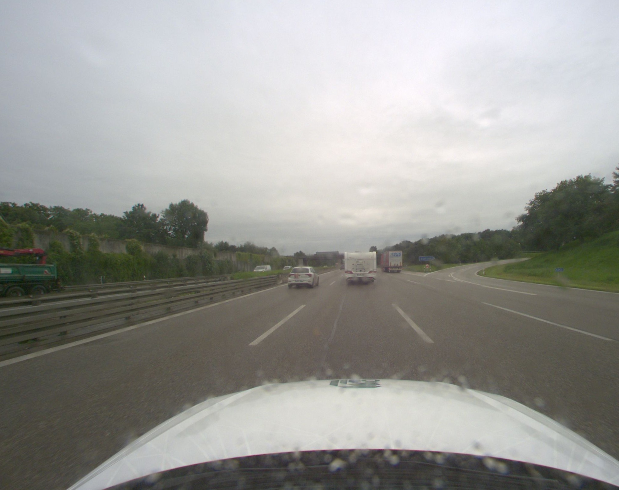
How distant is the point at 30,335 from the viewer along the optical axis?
7.04m

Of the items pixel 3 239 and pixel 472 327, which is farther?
pixel 3 239

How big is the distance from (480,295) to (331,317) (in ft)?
28.5

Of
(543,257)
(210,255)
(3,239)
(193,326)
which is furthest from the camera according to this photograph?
(210,255)

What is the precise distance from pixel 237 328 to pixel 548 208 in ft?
177

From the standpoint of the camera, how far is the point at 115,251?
146 feet

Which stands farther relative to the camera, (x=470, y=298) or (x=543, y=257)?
(x=543, y=257)

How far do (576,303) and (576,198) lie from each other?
44.3m

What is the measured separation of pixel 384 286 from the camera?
21.5m

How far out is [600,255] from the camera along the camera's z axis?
30.3 meters

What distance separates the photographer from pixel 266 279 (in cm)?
2303

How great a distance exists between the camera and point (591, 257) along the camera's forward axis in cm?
3090

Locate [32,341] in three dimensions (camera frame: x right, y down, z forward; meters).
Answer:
(-5.72, 2.02, 7.18)

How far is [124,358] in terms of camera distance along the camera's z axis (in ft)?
18.1

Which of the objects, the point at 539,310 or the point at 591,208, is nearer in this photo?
the point at 539,310

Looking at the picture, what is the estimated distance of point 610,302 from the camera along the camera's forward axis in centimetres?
974

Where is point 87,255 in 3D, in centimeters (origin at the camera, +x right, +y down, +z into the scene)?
(-2484, 138, 3874)

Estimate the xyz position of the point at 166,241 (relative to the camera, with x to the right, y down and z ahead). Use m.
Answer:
(-31.31, -0.48, 73.87)

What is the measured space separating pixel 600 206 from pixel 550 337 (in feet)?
144

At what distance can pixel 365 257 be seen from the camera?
2193cm

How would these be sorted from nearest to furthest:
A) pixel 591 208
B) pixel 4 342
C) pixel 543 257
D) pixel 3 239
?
pixel 4 342 < pixel 3 239 < pixel 591 208 < pixel 543 257

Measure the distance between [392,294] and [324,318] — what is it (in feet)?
24.6

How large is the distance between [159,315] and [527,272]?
3634 cm
